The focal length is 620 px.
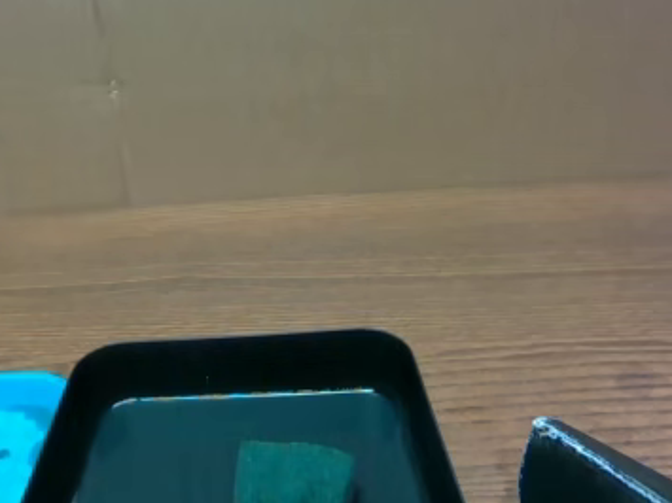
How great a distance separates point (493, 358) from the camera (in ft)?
1.337

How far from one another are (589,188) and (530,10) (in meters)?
0.181

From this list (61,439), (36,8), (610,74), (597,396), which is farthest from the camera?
(610,74)

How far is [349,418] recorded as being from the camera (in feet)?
1.155

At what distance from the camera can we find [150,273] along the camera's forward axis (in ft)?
1.654

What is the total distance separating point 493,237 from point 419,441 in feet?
0.893

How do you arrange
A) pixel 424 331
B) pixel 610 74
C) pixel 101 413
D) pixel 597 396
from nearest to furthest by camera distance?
1. pixel 101 413
2. pixel 597 396
3. pixel 424 331
4. pixel 610 74

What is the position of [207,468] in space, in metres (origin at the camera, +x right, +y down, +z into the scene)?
(-0.067, 0.113, 0.317)

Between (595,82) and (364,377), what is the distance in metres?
0.409

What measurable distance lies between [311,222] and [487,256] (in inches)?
6.33

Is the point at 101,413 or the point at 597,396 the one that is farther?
the point at 597,396

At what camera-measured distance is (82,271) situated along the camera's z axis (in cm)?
50.8

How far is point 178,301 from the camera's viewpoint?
0.466m

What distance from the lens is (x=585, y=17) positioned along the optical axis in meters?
0.590

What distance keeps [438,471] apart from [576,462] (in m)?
0.219

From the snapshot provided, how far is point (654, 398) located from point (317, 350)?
0.187m

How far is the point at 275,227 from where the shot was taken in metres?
0.578

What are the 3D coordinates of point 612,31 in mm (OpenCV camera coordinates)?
(246, -201, 598)

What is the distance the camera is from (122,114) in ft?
1.910

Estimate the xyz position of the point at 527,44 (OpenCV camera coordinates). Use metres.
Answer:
(0.172, -0.191, 0.594)

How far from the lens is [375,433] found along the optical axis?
0.343m

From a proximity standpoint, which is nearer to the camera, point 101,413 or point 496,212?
point 101,413

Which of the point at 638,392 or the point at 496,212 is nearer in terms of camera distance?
the point at 638,392
